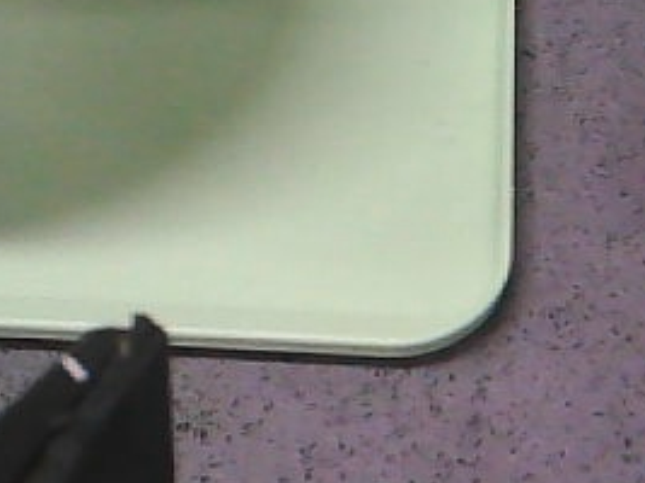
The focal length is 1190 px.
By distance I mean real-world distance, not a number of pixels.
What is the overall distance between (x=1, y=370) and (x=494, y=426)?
0.461 ft

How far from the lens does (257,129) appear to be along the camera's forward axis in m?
0.405

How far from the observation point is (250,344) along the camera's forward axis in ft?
1.147

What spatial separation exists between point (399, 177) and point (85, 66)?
0.125 m

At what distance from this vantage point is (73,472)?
0.305ft

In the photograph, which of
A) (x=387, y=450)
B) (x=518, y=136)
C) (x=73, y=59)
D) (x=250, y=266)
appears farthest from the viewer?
(x=73, y=59)

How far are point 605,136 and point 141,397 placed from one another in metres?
0.314

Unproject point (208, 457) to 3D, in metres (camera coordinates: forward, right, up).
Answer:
(0.334, -0.030, -0.057)

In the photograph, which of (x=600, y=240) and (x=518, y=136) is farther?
(x=518, y=136)

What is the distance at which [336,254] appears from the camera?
1.215 ft

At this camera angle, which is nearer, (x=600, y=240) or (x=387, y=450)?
(x=387, y=450)

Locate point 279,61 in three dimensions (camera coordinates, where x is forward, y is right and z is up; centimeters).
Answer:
(42.6, -1.6, 6.5)

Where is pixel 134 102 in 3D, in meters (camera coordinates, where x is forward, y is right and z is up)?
(0.417, -0.066, 0.048)

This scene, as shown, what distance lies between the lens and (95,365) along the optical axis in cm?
10.5

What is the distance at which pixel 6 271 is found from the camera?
14.76 inches

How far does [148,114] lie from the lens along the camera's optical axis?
41.2 centimetres

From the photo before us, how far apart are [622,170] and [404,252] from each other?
80 millimetres

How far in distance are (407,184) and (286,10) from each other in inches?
3.87

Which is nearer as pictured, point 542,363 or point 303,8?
point 542,363

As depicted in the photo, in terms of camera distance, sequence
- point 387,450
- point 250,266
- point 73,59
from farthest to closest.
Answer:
point 73,59, point 250,266, point 387,450

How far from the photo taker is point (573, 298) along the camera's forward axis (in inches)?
14.08

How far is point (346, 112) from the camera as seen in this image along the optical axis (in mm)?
408

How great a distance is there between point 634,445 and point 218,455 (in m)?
0.112
